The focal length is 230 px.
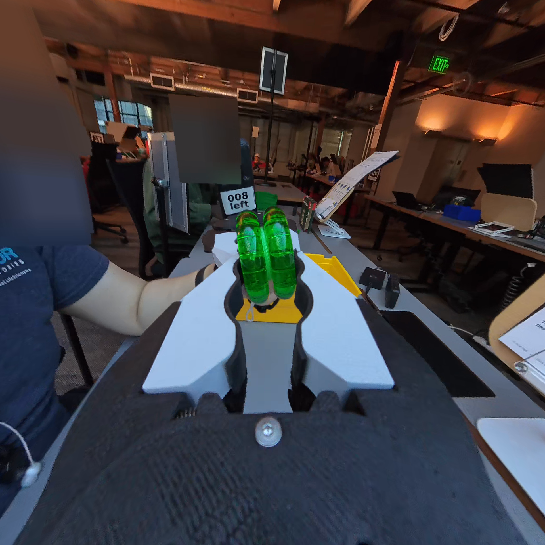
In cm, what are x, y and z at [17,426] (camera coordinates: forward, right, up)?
(26.5, -29.5, -17.8)

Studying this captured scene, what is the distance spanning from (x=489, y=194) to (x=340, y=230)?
131.5cm

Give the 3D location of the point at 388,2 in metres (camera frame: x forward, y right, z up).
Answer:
(3.689, 1.866, 4.349)

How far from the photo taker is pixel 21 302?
28.5 centimetres

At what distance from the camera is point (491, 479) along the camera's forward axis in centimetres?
29.9

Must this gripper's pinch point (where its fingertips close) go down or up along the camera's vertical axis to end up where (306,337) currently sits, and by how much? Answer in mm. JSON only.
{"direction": "down", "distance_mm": 35}

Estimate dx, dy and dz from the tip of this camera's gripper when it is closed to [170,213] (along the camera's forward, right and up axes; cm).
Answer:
(68.5, -37.4, 20.5)

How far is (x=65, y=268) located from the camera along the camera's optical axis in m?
0.34

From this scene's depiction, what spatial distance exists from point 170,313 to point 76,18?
242.95 inches

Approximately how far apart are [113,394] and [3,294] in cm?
34.3

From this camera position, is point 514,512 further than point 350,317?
Yes

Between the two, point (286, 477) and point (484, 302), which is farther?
point (484, 302)

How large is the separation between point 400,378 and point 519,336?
1.281 ft

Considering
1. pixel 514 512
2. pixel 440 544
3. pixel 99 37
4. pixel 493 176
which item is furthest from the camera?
pixel 99 37

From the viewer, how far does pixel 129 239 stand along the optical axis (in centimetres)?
275.4

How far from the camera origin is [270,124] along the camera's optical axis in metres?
2.31

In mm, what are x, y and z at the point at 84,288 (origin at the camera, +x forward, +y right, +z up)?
(358, -294, -25)

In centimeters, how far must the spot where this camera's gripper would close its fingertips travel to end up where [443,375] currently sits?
49.3

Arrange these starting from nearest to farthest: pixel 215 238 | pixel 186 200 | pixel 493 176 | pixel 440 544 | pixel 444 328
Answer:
1. pixel 440 544
2. pixel 215 238
3. pixel 444 328
4. pixel 186 200
5. pixel 493 176

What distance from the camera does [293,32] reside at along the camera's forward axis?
154.54 inches

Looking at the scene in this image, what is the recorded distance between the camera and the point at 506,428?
1.171ft

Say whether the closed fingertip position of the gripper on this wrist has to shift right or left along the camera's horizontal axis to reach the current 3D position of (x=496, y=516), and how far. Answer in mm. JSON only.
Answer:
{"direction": "right", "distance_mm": 43}

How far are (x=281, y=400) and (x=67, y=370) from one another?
1.37m

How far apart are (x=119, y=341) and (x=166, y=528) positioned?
1.66 metres

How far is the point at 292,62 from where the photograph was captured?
411.5 cm

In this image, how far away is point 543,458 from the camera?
32.2cm
